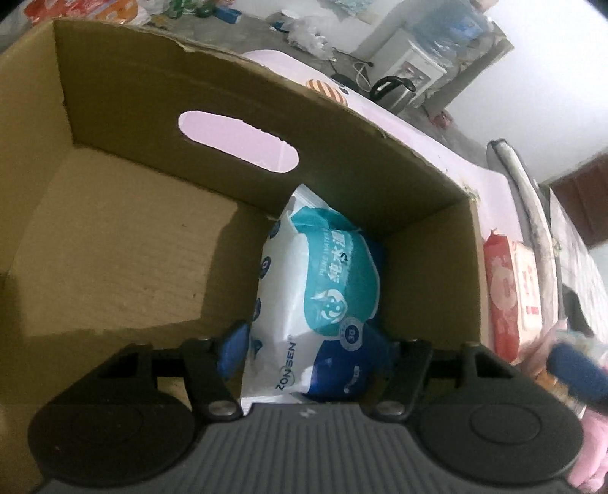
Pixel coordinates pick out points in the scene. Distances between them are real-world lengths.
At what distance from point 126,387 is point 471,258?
184 millimetres

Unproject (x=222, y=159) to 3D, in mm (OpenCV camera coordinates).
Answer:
(-57, -68, 177)

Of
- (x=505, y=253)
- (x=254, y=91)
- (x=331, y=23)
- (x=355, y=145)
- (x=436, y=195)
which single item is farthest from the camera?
(x=331, y=23)

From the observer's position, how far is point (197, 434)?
0.050m

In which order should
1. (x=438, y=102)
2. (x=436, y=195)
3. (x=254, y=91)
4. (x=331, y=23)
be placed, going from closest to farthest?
1. (x=254, y=91)
2. (x=436, y=195)
3. (x=331, y=23)
4. (x=438, y=102)

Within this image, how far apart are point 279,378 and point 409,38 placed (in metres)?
1.606

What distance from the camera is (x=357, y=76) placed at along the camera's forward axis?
1281mm

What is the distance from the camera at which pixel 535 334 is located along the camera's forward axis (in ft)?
1.083

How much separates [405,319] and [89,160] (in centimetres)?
26.3

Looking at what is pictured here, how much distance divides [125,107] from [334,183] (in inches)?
5.85

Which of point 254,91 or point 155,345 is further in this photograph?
point 155,345

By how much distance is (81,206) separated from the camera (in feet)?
0.494

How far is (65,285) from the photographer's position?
0.442ft

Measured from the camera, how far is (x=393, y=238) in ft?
0.731

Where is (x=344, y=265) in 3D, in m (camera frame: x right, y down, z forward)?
(0.023, 0.002, 0.174)

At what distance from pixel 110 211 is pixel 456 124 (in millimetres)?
2120

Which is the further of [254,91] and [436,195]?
[436,195]

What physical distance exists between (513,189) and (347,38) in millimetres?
1323

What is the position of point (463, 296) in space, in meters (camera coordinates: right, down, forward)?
(0.095, 0.021, 0.156)

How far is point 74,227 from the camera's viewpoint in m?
0.146

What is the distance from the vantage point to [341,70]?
1229 millimetres

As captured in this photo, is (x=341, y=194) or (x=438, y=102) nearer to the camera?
(x=341, y=194)

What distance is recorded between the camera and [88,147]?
158 mm
